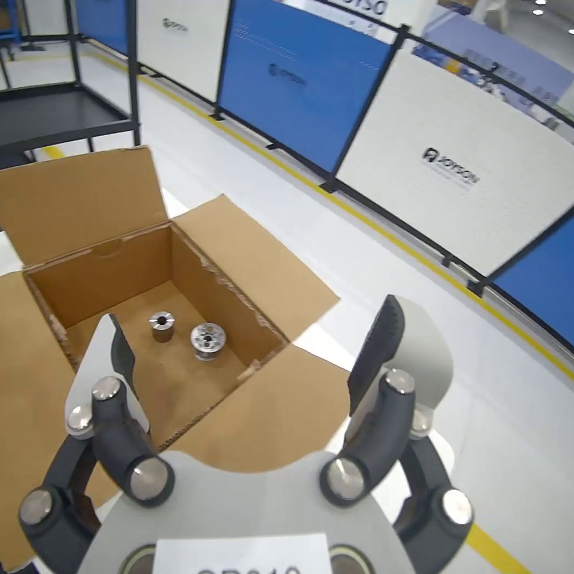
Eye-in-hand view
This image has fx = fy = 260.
Input: Which has more distance from the camera: the box or the cylinder?
Output: cylinder
Input: Teleop here, how wide is the disc so I can set the jaws? Report lengths in inches. Digits only.
Output: 2.4
Input: Between the box at (82, 255) and the disc at (210, 340), how far is it? Report lengths in inches. Digits only.
Output: 9.5
